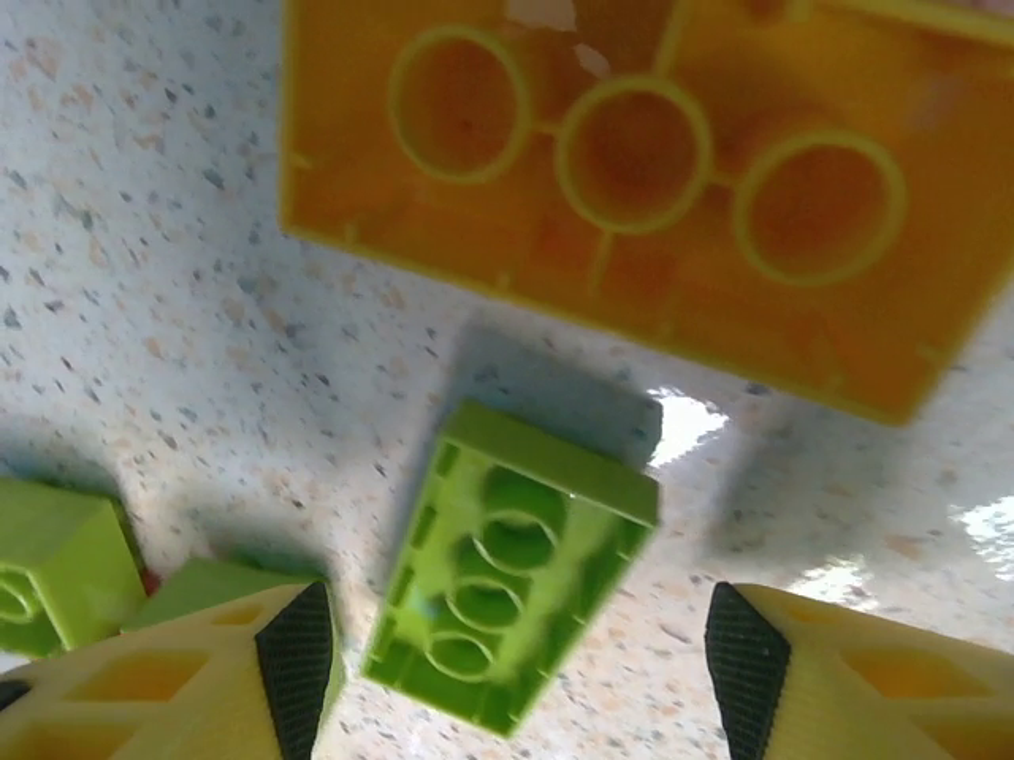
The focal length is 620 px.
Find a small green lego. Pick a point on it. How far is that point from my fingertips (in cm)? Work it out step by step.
Where the fingertips would meet: pixel (518, 616), depth ≈ 9.3 cm
Small green lego: pixel (529, 526), depth ≈ 9.9 cm
Ahead = object depth - fingertip depth = 9.9 - 9.3 = 0.6 cm
Right of the fingertips ≈ 0.2 cm
Down from the fingertips ≈ -1.2 cm
Straight-line distance = √(ahead² + right² + down²) = √(0.6² + 0.2² + (-1.2)²) = 1.4 cm
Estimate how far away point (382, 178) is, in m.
0.065
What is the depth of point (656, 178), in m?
0.070
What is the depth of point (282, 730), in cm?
7.6
